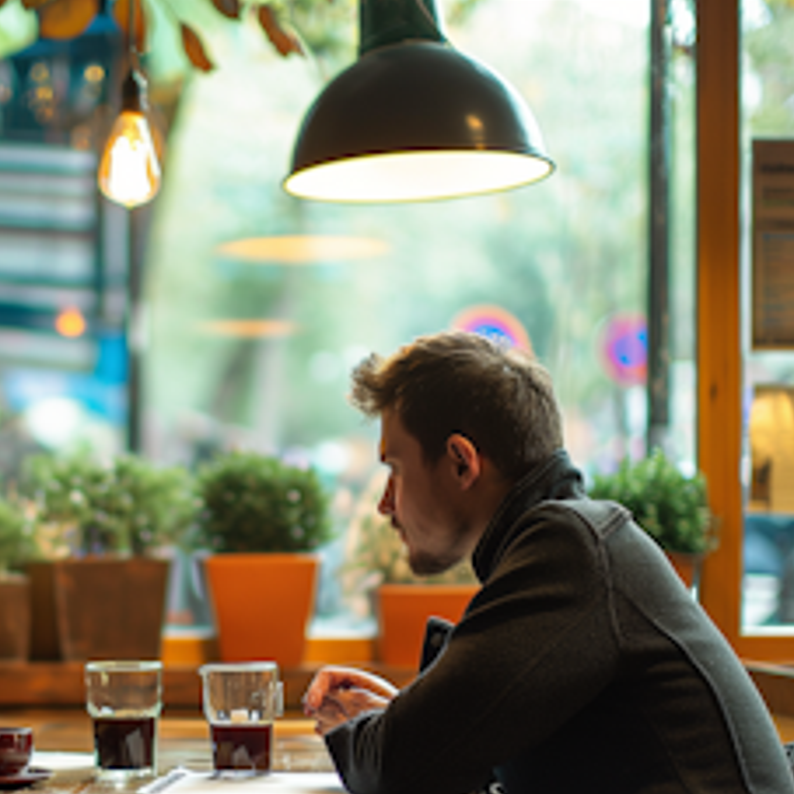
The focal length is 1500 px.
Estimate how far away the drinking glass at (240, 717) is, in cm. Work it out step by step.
Edges: (241, 662), (241, 772)
Actual size ~ 15.3 cm
Size in pixels = 772 - 662 = 110 px
Distance from the camera = focal length * actual size / size in pixels = 1500 * 15.3 / 110 = 208.6 cm
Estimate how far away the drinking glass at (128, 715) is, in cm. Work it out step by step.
Edges: (123, 661), (123, 771)
Actual size ~ 15.4 cm
Size in pixels = 771 - 661 = 110 px
Distance from the camera = focal length * actual size / size in pixels = 1500 * 15.4 / 110 = 210.0 cm
